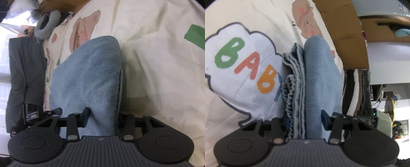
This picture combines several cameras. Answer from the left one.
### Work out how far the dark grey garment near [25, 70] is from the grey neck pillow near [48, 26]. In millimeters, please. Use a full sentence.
The real-world distance between the dark grey garment near [25, 70] and the grey neck pillow near [48, 26] is approximately 433 mm.

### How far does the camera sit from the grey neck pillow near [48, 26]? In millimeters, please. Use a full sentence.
The distance from the camera to the grey neck pillow near [48, 26] comes out to 508 mm.

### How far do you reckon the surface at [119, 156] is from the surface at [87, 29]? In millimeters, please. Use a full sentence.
The vector from the surface at [119, 156] to the surface at [87, 29] has a length of 334 mm.

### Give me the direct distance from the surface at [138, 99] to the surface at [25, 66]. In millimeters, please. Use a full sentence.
The surface at [25, 66] lies at a distance from the surface at [138, 99] of about 893 mm.

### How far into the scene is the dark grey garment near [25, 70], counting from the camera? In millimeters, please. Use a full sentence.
The z-distance from the camera to the dark grey garment near [25, 70] is 636 mm.

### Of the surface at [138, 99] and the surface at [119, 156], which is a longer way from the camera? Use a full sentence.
Between the surface at [138, 99] and the surface at [119, 156], the more distant from the lens is the surface at [138, 99].

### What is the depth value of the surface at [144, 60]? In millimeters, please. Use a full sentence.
The picture puts the surface at [144, 60] at a depth of 138 mm.

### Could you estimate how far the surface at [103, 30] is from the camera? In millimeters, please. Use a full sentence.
The z-distance from the camera to the surface at [103, 30] is 217 mm.

